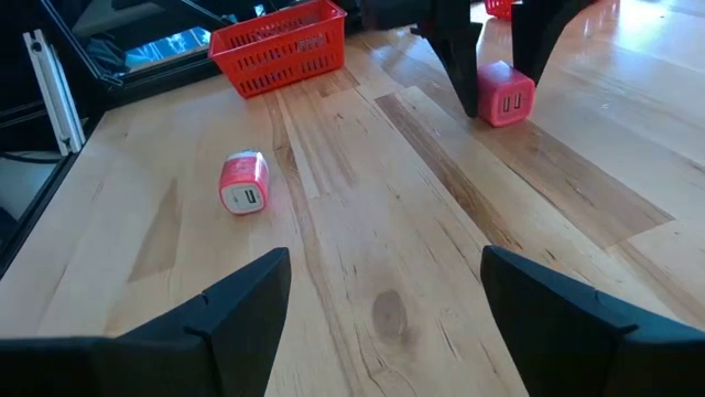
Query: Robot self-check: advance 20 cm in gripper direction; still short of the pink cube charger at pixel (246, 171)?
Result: No.
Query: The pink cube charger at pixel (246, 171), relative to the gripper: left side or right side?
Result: I'm going with left.
